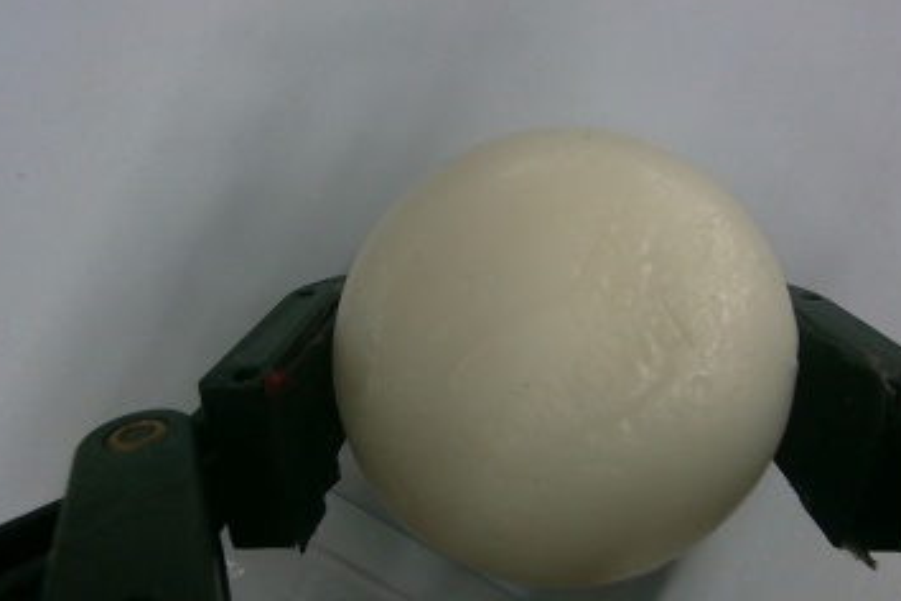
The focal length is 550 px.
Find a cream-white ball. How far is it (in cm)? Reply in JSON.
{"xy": [563, 334], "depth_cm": 6.6}
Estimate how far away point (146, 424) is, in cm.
6.7
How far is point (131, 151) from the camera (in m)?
0.12
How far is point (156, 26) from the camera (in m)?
0.12
